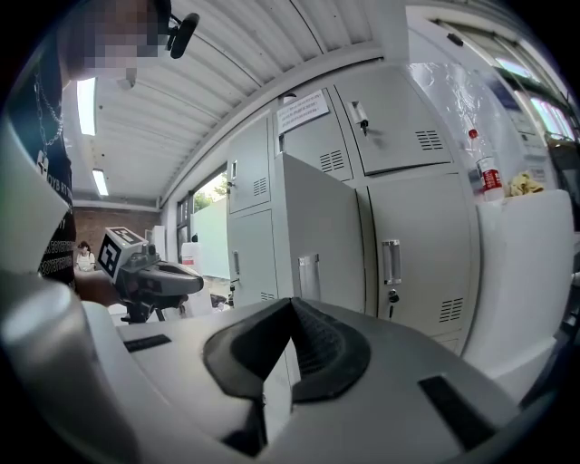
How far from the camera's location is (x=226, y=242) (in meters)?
1.99

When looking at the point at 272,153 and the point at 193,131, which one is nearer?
the point at 272,153

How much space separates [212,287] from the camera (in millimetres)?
2251

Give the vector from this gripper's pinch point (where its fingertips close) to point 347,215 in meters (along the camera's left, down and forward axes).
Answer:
(-0.134, -0.089, 0.188)

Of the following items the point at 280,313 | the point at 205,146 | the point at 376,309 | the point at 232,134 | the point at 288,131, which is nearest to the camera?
the point at 280,313

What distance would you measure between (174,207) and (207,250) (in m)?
2.32

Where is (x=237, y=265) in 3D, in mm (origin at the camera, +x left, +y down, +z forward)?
(243, 155, 590)

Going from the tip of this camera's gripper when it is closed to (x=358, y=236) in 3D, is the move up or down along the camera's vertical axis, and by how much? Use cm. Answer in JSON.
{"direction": "up", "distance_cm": 4.0}

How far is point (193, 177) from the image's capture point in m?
2.29

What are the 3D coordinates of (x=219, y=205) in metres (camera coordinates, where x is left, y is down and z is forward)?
(1.196, -0.431, 2.120)

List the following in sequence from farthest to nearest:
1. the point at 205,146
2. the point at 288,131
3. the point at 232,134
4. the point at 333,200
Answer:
the point at 205,146 > the point at 232,134 > the point at 288,131 > the point at 333,200

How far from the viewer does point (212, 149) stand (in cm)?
173.2

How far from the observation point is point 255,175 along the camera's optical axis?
55.0cm

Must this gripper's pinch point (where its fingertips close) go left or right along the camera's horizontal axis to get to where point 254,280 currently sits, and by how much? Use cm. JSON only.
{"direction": "left", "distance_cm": 14.5}

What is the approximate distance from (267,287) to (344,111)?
68.3 cm

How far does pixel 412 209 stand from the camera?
0.27 metres

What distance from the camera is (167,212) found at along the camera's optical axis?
3121 millimetres

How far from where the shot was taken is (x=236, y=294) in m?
0.60

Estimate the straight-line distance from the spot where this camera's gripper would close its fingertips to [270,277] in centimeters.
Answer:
40.7

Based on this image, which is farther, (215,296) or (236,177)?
(215,296)

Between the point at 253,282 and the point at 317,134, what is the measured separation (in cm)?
60.9

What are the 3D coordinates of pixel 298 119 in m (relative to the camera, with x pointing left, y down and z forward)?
(-0.029, -0.434, 0.445)

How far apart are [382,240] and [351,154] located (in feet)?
0.84

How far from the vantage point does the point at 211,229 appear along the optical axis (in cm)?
225.0

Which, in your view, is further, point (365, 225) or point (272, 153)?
point (272, 153)

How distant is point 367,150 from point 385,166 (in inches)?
2.70

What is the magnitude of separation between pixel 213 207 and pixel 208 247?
740mm
